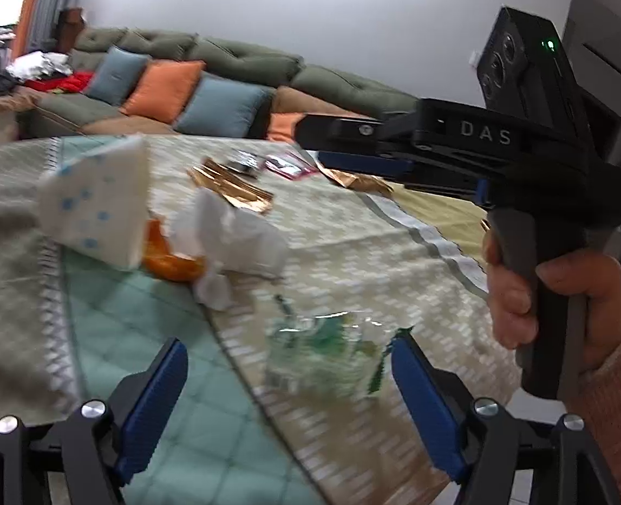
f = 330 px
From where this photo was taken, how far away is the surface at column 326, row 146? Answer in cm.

Somewhere near 15.2 cm.

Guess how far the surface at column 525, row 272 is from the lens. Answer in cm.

Close to 13.8 cm.

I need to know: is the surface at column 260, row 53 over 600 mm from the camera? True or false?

true

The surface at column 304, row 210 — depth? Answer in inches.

Around 14.0 in.

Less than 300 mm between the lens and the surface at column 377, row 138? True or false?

true

